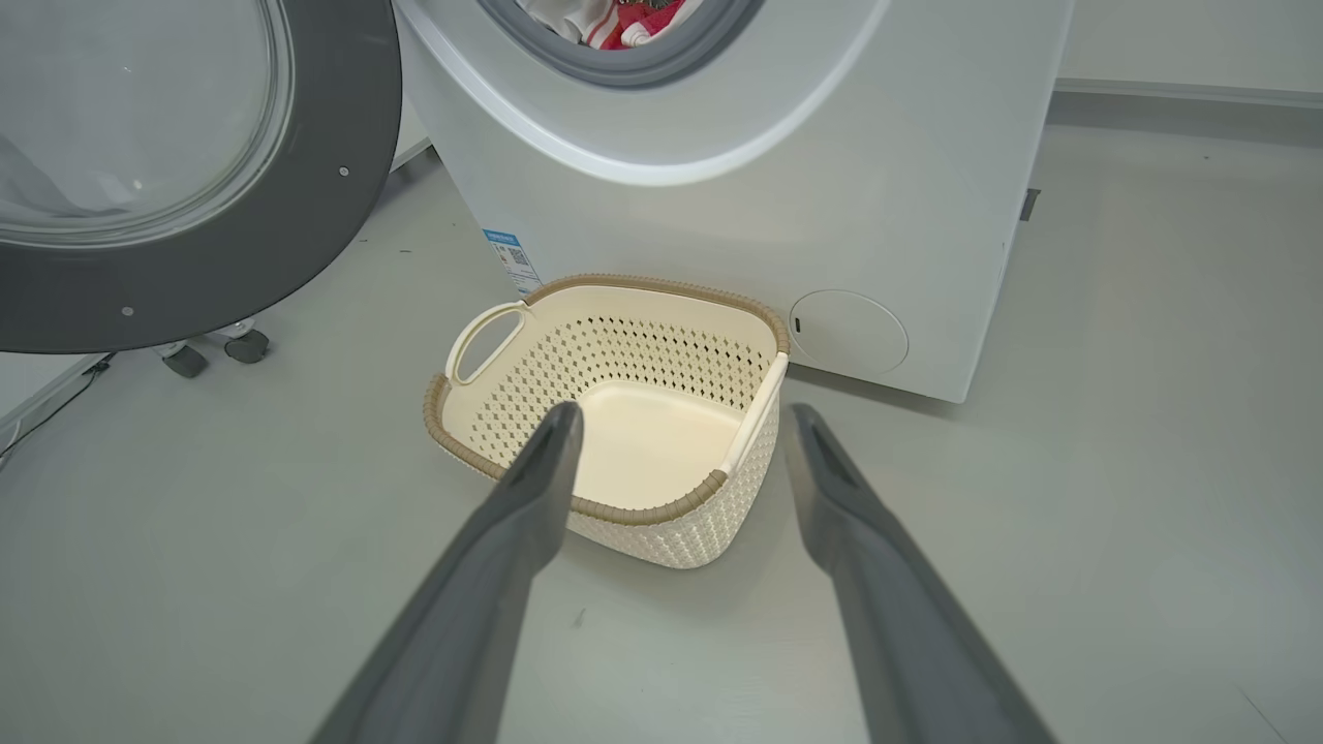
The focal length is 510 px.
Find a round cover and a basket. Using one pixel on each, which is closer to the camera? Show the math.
Round cover: at (849, 330), depth ≈ 43.4 cm
Basket: at (641, 352), depth ≈ 53.2 cm
Comparison: 43.4 < 53.2
Closer: round cover
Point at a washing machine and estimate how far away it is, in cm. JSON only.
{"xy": [775, 206], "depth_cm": 38.0}
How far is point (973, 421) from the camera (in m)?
0.45
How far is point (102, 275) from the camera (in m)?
0.34
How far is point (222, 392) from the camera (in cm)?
76.4
